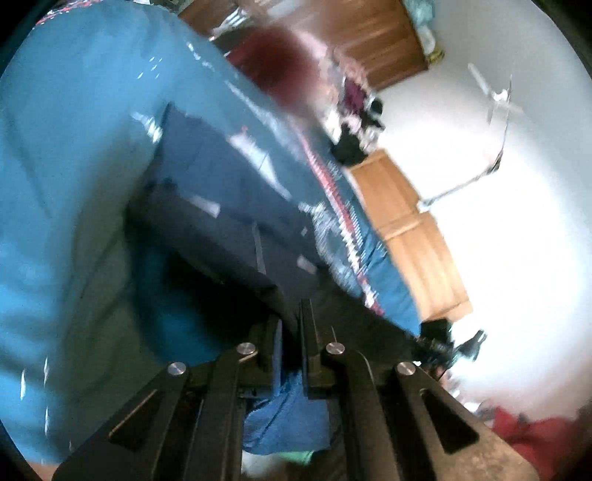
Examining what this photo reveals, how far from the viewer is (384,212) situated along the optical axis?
5.129ft

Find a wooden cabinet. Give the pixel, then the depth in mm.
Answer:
[411,229], 1429 mm

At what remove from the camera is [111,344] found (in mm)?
136

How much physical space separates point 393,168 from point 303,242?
58.25 inches

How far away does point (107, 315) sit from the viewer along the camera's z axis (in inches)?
5.72

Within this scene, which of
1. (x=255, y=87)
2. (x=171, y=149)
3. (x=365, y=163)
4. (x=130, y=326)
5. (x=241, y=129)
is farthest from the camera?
(x=365, y=163)

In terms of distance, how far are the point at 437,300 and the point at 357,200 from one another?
0.804m

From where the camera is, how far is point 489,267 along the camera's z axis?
43.04 inches

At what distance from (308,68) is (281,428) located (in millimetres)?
1878

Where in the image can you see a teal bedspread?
[67,167]

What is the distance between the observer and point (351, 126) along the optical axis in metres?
1.695

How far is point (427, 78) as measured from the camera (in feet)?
5.728

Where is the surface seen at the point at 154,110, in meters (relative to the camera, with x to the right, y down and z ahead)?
(-0.248, -0.240, 0.290)

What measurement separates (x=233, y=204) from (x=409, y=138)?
195.8 centimetres

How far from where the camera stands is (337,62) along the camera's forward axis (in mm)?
1542

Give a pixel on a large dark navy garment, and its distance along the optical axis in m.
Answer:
(229, 207), 0.382 m

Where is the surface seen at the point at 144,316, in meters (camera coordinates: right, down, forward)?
(-0.150, 0.069, 0.182)

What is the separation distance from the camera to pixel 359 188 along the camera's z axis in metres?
1.726

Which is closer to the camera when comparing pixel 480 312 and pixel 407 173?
pixel 480 312

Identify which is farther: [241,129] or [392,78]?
[392,78]
